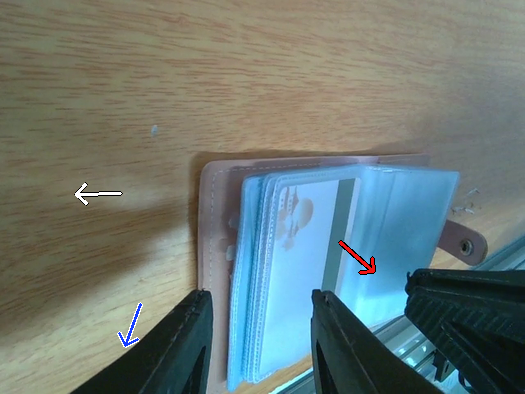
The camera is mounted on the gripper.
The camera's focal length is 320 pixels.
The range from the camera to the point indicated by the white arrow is 9 centimetres.
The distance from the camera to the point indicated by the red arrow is 17 centimetres.
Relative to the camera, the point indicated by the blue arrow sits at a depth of 11 centimetres.
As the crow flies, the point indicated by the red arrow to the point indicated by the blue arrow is 12 centimetres.
